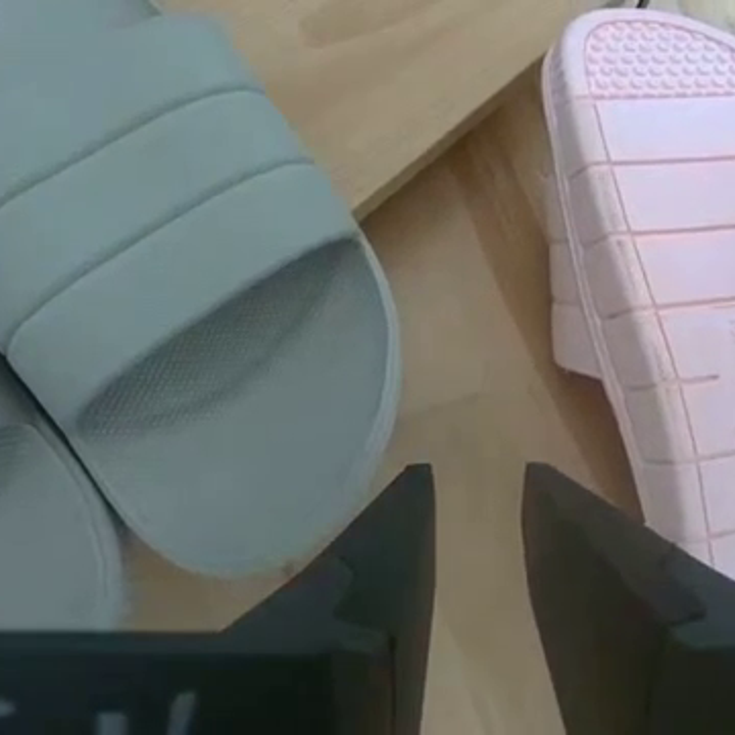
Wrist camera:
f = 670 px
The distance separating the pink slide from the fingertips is 15cm.
